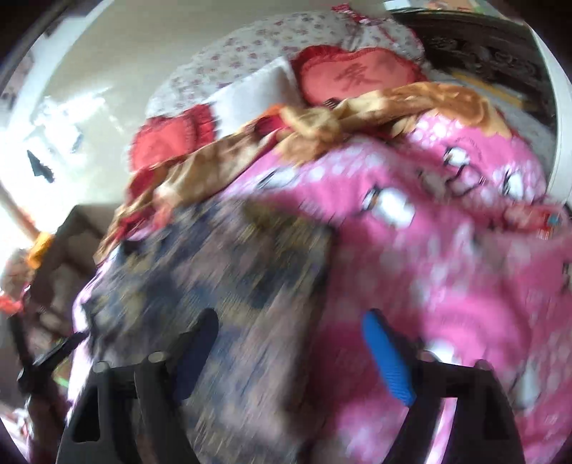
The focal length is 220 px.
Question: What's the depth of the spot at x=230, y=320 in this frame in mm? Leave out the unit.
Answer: 150

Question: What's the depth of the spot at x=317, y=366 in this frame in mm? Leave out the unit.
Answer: 138

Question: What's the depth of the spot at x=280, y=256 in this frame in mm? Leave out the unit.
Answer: 161

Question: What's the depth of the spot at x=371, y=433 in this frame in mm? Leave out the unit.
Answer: 107

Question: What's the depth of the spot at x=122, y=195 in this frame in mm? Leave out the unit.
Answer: 1176

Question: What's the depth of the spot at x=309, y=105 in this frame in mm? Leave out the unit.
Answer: 581

